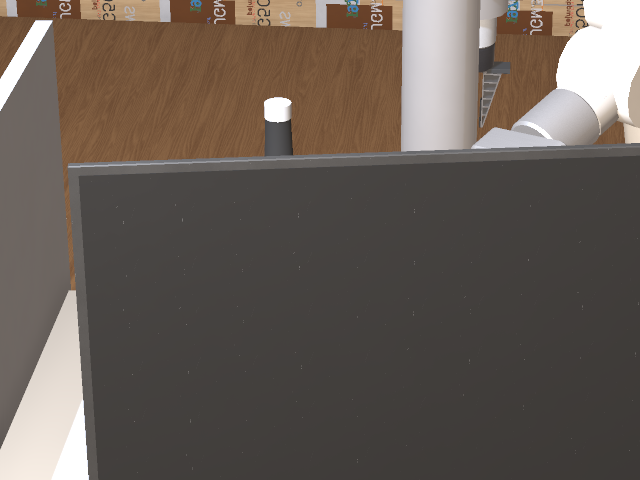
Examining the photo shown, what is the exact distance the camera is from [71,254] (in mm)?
4149

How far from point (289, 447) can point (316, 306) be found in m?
0.15

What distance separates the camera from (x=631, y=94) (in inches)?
87.70

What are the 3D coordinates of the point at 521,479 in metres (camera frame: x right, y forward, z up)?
(0.189, 2.071, -0.225)

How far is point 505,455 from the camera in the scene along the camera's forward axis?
6.752ft

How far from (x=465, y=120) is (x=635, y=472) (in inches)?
19.99

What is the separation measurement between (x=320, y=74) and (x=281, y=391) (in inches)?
117.10

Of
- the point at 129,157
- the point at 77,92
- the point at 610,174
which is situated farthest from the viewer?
the point at 77,92

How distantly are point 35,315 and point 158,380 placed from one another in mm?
543

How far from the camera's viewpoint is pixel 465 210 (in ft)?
6.37

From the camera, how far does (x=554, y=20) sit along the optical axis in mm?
5126

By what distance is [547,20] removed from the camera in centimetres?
512.8

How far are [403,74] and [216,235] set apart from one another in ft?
1.80

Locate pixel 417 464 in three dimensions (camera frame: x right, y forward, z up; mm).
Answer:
(91, 2056, -209)

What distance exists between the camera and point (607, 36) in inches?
89.11

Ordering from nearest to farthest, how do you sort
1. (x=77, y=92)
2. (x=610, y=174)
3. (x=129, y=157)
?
1. (x=610, y=174)
2. (x=129, y=157)
3. (x=77, y=92)

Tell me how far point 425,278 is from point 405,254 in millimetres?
31

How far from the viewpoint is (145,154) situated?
455.9 cm

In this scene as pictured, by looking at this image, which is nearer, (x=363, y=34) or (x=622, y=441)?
(x=622, y=441)

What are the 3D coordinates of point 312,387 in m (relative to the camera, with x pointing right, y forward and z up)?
(-0.007, 2.012, -0.134)

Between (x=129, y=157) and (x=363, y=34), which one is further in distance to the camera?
(x=363, y=34)

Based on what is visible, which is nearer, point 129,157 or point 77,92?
point 129,157

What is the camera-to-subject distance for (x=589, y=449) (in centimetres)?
206.1
